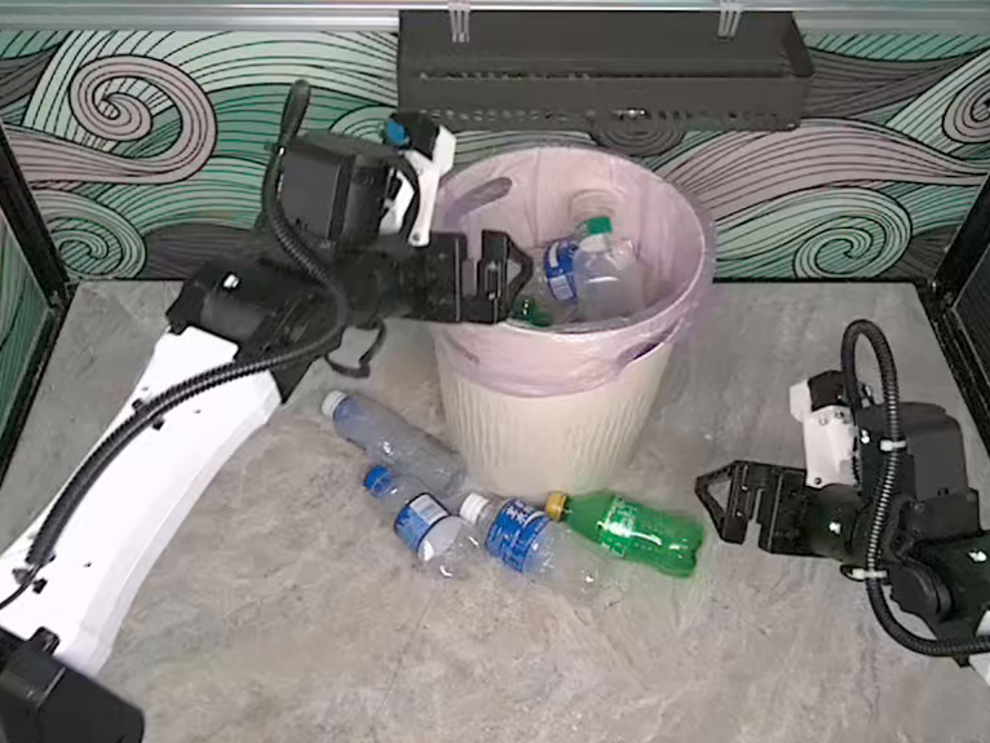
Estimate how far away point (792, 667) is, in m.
0.906
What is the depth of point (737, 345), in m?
1.169
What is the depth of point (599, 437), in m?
0.922
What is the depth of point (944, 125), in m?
1.097
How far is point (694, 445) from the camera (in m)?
1.078
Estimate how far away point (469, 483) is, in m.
1.022
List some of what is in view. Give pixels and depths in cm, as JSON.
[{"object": "clear bottle white cap", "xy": [387, 438], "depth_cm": 102.5}]
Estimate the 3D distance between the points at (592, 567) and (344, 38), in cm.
61.0
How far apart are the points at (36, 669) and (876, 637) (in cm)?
79.7
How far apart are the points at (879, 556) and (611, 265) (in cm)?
42.4
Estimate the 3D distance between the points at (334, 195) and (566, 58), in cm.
49.1
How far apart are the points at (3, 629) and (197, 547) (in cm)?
56.7
